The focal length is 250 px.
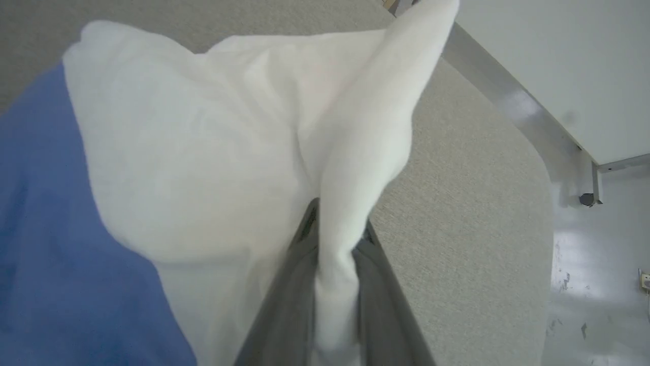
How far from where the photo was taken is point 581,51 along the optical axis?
74.4 cm

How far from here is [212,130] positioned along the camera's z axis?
0.131 meters

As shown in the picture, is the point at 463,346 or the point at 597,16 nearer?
the point at 463,346

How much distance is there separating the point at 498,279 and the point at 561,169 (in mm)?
1172

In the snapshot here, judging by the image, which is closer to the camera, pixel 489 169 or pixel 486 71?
pixel 489 169

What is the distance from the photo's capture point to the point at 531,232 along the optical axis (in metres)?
0.256

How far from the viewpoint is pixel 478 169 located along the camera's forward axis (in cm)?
24.3

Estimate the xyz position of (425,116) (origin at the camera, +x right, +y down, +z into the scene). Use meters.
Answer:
(0.093, -0.060, 0.229)

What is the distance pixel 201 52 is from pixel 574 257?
1.233 m

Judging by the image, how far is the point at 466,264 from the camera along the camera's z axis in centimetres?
20.3

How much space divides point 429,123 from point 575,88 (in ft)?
3.433

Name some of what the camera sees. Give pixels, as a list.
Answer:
- white cloth (350,152)

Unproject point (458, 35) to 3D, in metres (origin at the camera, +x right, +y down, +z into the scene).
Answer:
(0.463, -0.510, 0.853)

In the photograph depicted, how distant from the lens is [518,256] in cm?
23.4

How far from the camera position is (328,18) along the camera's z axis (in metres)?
0.209

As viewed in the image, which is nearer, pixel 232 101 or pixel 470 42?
pixel 232 101

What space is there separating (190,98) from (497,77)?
1.135 metres

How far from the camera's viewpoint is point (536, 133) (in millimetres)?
1005
